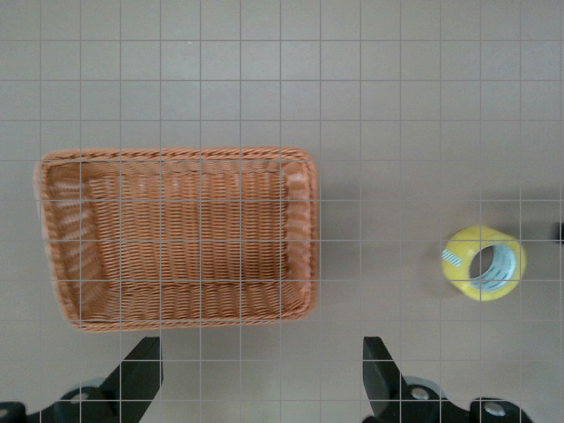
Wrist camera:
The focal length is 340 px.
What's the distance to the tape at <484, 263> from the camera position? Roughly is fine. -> Looks like 565 mm.
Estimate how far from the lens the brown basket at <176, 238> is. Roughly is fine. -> Maybe 500 mm.
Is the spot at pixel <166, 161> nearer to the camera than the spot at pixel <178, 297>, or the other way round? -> The spot at pixel <166, 161> is closer.
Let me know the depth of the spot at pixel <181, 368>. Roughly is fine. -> It's about 550 mm away.
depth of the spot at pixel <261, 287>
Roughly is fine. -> It's roughly 526 mm from the lens.
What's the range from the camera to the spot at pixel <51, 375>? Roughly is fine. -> Somewhere near 530 mm.
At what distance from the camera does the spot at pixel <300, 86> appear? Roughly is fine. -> Close to 468 mm.
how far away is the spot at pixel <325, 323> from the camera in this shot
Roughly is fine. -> 557 mm from the camera.
